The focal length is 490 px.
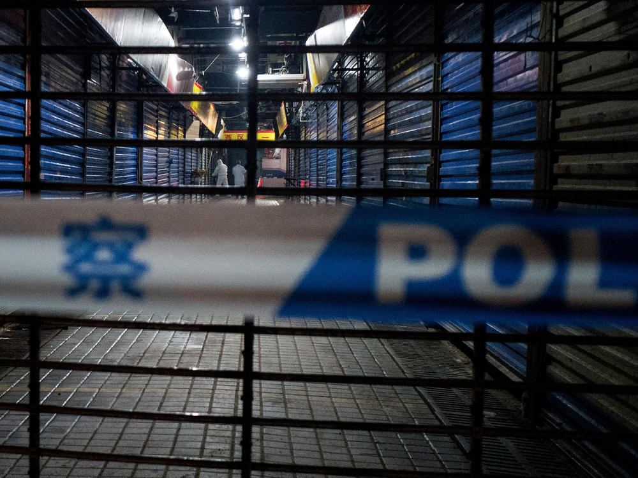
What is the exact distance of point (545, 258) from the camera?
86.7 inches

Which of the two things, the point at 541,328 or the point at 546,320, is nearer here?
the point at 546,320

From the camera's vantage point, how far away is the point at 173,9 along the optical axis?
13.6 metres

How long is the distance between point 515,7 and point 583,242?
407 centimetres

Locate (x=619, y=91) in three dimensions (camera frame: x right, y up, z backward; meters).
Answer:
(1.53, 0.75, -2.51)

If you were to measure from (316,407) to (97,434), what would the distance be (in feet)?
6.44

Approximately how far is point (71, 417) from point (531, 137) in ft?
16.9

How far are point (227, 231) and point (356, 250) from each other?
0.60m

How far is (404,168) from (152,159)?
922cm

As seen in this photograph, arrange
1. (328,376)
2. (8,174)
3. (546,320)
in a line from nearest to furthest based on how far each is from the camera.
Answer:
(546,320), (328,376), (8,174)

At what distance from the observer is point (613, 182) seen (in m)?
3.71

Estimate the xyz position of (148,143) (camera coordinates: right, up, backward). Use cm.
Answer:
(-87, 49, -253)

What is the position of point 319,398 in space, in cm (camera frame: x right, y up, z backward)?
(0, -164, -508)

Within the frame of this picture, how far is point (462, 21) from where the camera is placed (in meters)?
6.44

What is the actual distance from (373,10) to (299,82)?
696 centimetres

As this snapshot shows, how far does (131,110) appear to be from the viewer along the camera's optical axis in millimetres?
12938

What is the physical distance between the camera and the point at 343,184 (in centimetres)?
1373

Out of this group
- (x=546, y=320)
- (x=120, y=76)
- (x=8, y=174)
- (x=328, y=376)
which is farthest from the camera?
(x=120, y=76)

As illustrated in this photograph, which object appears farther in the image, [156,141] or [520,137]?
[520,137]

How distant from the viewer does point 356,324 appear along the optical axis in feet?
26.3

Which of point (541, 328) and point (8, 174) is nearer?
point (541, 328)

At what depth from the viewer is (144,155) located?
14031mm

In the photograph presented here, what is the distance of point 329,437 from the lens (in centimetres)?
427
